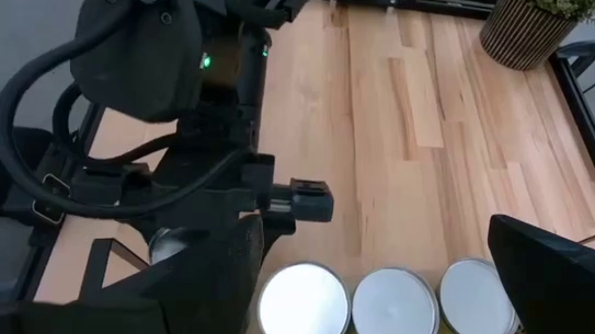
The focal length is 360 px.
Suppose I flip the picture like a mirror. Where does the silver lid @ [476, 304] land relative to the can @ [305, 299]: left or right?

left

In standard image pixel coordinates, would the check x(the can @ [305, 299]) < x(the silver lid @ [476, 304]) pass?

yes

